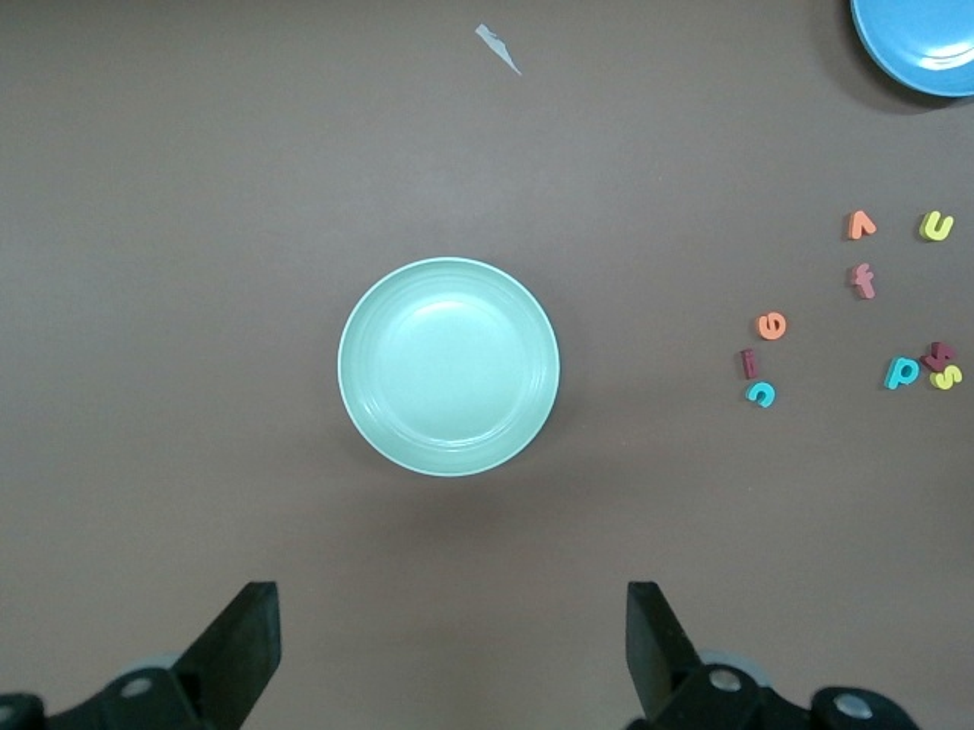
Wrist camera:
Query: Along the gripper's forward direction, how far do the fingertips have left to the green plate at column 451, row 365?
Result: That'd be 389 mm.
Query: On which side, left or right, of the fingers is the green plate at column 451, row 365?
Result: Hmm, left.
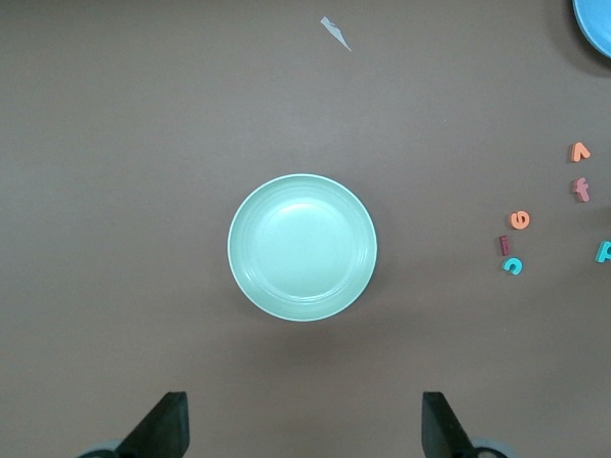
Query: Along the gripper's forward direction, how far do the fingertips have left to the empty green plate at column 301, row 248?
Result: That'd be 389 mm.
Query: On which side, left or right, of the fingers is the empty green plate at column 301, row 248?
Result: Hmm, left.
